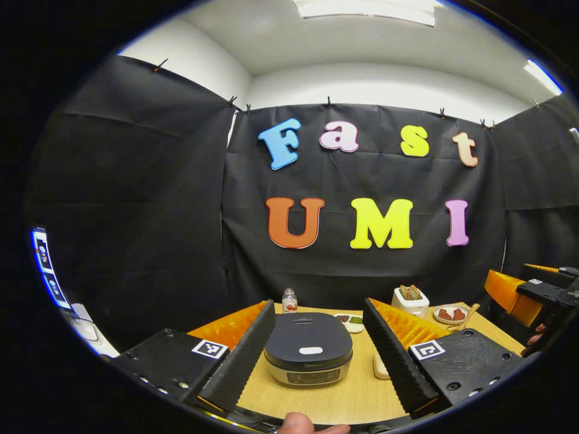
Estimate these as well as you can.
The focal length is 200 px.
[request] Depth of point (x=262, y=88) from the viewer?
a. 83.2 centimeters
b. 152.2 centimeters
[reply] b
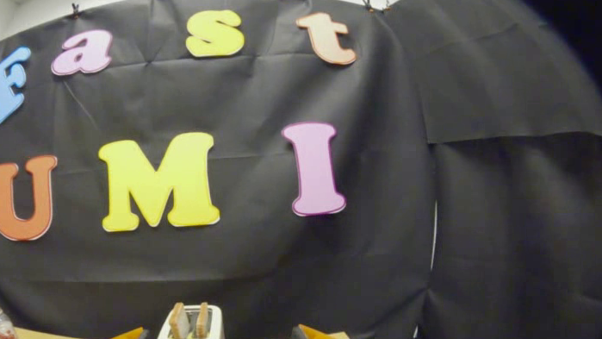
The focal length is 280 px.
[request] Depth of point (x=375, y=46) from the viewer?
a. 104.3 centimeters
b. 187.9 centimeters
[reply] a
